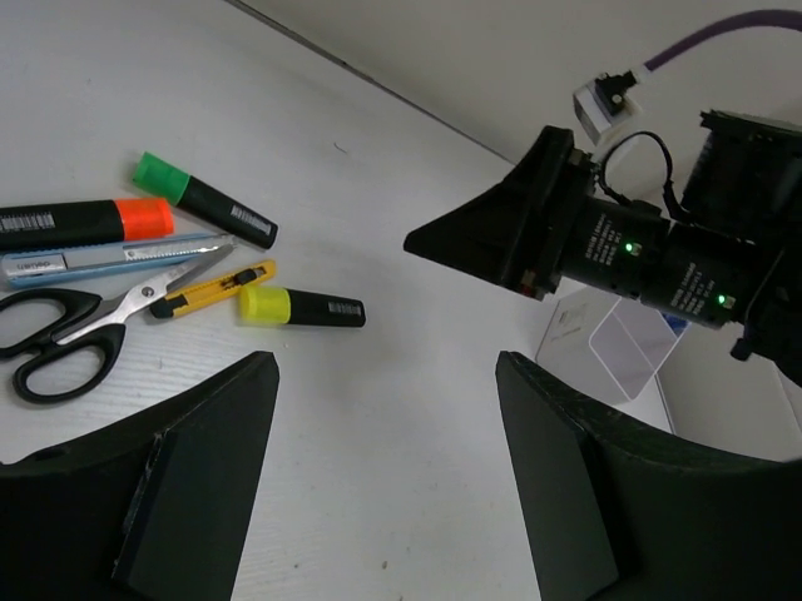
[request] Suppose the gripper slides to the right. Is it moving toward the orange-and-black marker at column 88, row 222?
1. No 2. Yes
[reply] 1. No
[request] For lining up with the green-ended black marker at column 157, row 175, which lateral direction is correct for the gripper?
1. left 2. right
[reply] 1. left
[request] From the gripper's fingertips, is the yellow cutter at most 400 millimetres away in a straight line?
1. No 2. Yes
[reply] 2. Yes
